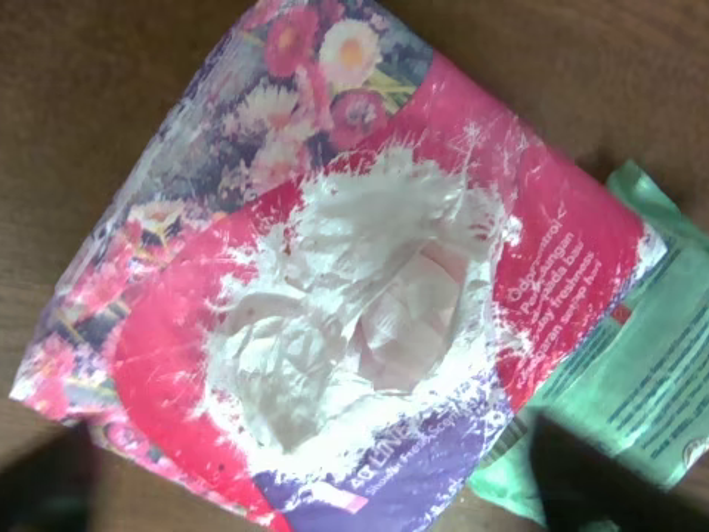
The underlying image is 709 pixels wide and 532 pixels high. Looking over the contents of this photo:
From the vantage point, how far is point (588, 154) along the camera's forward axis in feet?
0.591

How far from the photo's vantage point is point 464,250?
0.114m

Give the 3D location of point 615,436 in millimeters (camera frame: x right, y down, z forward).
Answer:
(87, 57, 167)

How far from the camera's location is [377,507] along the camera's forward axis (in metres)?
0.132

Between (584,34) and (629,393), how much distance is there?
12.2 cm

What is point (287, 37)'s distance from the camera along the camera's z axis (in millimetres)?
102

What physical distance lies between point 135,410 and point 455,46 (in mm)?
148

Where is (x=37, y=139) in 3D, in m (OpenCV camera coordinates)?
(-0.102, -0.041, 0.146)

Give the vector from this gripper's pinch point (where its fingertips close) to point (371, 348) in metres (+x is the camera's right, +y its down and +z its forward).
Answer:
(0.013, -0.014, 0.023)

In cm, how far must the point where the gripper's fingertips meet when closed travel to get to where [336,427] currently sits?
2.8

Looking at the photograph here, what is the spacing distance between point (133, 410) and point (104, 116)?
9.4cm

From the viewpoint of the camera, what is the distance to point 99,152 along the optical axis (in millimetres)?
150

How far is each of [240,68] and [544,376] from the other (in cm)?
10.7

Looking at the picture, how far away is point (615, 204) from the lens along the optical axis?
5.14 inches

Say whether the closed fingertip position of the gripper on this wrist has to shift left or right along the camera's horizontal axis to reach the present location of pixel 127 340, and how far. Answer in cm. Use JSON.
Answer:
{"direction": "left", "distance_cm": 4.6}

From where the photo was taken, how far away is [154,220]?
107 mm

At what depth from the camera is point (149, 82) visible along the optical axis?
0.148 metres

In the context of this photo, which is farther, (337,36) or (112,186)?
(112,186)

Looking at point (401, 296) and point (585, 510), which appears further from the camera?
point (401, 296)

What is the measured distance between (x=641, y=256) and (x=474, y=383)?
0.056 meters

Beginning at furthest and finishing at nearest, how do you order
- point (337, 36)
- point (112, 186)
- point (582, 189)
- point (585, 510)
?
point (112, 186)
point (582, 189)
point (337, 36)
point (585, 510)

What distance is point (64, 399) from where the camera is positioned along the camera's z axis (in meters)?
0.113

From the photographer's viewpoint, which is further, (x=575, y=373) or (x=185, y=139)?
(x=575, y=373)

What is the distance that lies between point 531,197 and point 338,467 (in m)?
0.083

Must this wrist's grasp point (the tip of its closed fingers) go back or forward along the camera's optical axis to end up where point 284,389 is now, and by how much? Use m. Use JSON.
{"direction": "forward", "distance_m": 0.022}

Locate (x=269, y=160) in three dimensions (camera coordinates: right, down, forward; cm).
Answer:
(-1.9, -2.4, 10.7)

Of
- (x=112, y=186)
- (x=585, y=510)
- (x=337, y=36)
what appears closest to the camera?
(x=585, y=510)
